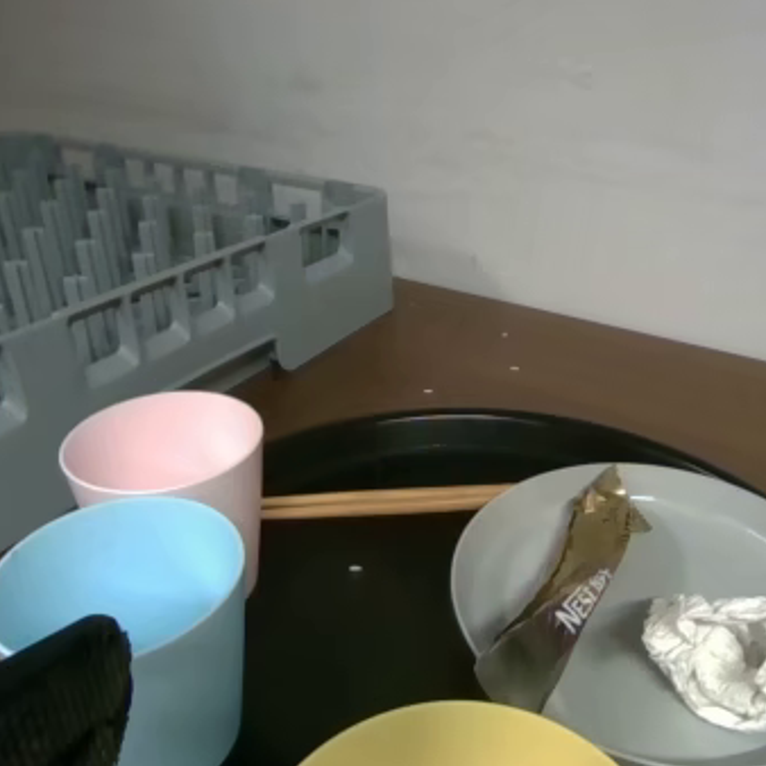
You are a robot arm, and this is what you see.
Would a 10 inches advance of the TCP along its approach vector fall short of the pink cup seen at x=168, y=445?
no
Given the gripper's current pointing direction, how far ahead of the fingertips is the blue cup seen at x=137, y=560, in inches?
5.7 inches
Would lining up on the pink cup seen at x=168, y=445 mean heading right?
no
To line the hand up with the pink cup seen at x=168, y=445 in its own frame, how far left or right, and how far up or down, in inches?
5.6 inches to the left and 3.6 inches down
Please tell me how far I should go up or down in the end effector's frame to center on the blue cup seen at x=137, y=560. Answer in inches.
3.9 inches down
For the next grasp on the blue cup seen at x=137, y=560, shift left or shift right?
left
